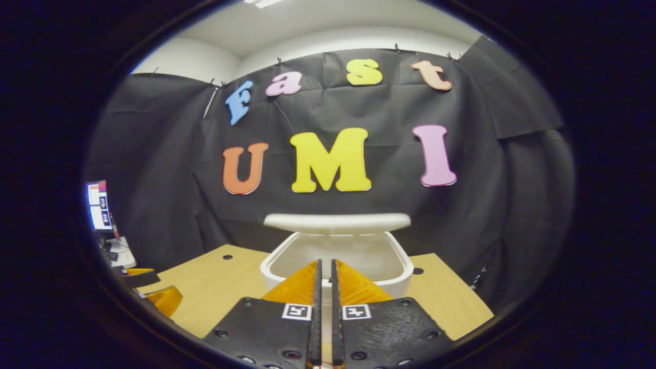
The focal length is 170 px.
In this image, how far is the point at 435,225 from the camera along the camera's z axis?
0.58 metres

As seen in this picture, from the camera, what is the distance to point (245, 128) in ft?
2.55

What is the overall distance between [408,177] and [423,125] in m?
0.27

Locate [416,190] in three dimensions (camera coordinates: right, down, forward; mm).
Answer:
(346, 3, 592)

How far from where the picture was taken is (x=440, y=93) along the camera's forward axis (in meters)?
0.53

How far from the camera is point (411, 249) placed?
61.2 centimetres

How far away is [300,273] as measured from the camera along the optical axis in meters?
0.12

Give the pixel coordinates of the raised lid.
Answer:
(337, 222)

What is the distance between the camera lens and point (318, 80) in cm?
70.3

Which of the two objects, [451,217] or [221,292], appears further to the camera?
[451,217]

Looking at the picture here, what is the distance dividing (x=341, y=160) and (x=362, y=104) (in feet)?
1.06

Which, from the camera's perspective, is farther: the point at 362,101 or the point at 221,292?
the point at 362,101

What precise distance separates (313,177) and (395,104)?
21.16 inches

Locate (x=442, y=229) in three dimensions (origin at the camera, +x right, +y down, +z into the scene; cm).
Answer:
(48.7, 19.7, 57.4)

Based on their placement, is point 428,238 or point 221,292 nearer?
point 221,292

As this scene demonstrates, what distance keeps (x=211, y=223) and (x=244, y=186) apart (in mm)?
403

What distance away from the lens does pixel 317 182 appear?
2.271 ft

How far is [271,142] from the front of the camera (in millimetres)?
743
